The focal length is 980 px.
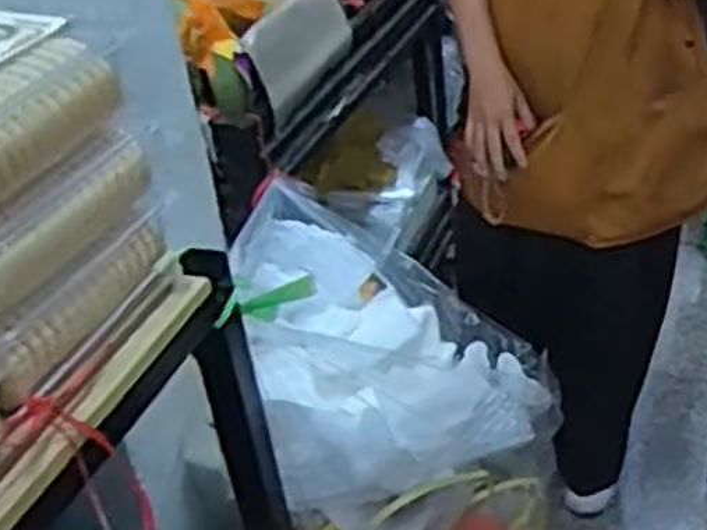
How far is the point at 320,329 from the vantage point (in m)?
1.438

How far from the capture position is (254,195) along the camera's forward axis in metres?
1.446

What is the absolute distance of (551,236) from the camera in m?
1.461

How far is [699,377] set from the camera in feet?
6.565

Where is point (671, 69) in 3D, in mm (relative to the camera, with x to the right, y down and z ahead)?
(434, -272, 1300)

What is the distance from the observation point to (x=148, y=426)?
1.320m

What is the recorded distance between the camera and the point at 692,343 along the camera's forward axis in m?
2.135

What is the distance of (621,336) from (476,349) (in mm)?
345

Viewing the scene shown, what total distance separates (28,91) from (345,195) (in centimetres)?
122.4

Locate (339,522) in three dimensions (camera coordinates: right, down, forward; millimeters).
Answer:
(-10, 327, 1276)

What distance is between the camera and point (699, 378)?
1.997 metres

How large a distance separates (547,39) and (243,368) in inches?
23.08

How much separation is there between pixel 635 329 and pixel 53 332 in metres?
0.996

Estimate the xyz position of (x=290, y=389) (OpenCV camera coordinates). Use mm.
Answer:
(-70, 164, 1341)

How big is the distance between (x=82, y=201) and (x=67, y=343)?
11.8 cm

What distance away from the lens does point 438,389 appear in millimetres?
1298

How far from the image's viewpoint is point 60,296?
89.8cm
